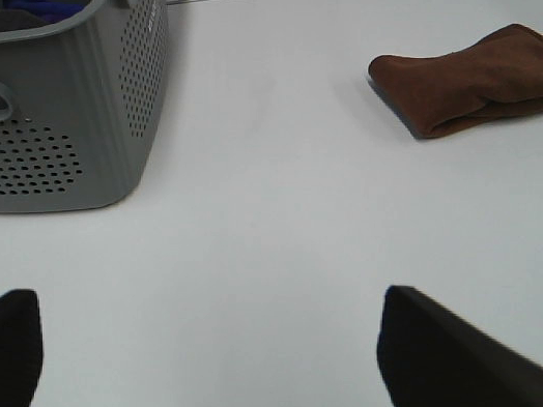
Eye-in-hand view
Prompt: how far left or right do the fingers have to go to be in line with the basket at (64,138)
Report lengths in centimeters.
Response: Looks like 10.8 cm to the left.

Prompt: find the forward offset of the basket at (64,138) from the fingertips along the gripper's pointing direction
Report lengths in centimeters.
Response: Approx. 28.4 cm.

